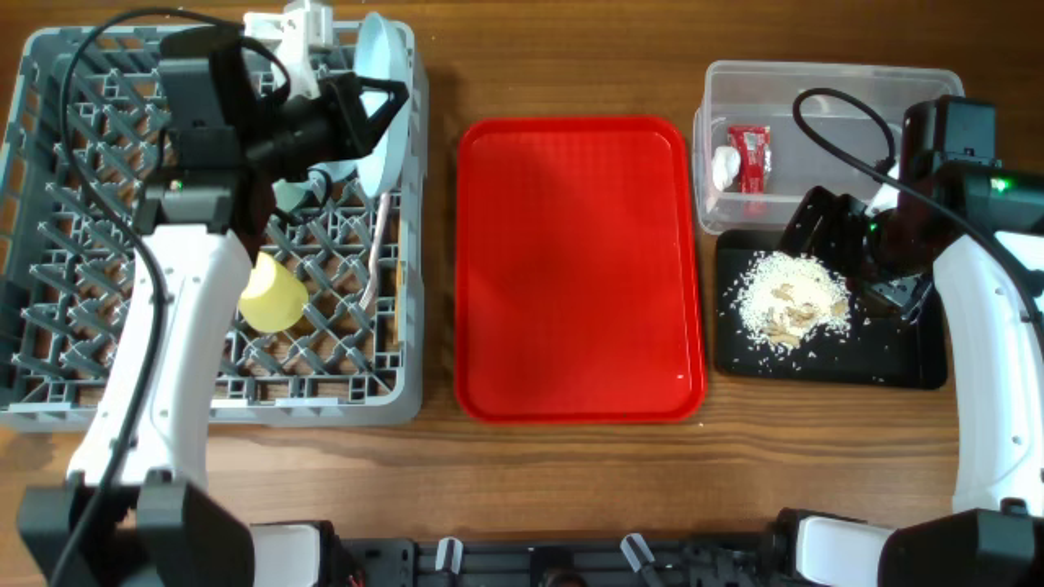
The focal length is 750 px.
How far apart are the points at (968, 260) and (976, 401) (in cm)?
9.0
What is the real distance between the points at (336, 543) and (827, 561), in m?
0.439
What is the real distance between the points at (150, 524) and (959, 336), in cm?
49.3
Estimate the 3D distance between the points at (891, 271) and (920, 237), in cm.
8.8
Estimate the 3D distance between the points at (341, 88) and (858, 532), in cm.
54.1
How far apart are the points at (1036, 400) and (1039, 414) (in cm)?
0.9
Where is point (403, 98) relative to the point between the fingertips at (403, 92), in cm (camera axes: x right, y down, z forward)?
0.1, 0.7, -0.5
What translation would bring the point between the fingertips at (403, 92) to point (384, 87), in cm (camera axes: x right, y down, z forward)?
-1.4, 0.2, -2.5
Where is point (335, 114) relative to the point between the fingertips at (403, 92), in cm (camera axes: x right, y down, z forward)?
-4.3, 4.2, -8.6
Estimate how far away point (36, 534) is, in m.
0.389
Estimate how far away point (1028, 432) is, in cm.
41.6
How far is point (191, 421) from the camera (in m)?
0.439
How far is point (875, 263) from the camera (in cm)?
62.1
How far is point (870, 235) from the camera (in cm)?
62.1
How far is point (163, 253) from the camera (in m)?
0.482
